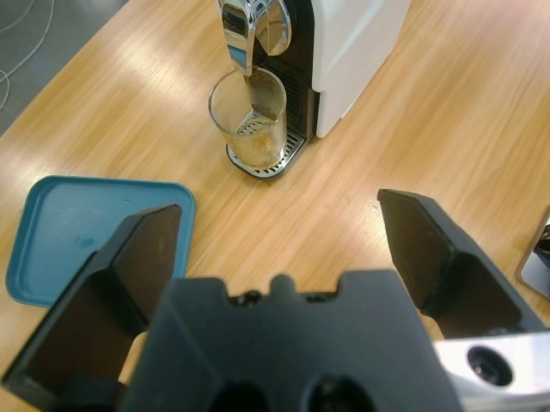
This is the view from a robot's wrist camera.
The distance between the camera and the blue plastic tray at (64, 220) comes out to 34.0 cm.
